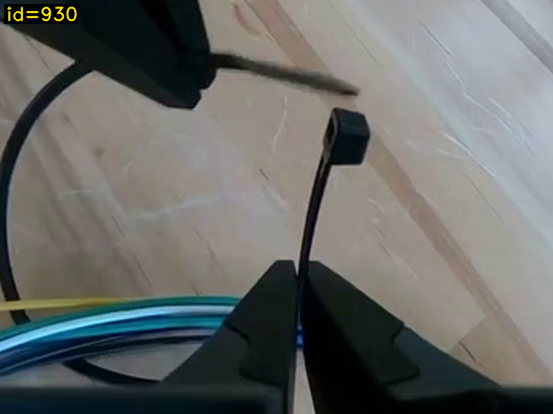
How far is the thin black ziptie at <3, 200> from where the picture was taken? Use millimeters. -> about 149 millimetres
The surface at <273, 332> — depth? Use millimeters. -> about 68 millimetres
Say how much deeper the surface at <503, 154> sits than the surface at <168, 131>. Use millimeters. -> about 37 millimetres
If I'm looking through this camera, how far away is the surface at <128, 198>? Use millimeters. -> about 160 millimetres
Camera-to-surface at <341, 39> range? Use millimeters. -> about 214 millimetres
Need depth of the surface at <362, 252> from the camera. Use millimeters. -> about 174 millimetres
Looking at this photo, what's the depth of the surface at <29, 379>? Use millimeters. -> about 131 millimetres
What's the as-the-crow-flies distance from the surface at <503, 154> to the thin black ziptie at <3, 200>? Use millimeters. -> about 192 millimetres
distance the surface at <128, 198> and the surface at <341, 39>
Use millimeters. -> about 117 millimetres
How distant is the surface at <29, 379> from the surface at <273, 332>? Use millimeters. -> about 97 millimetres
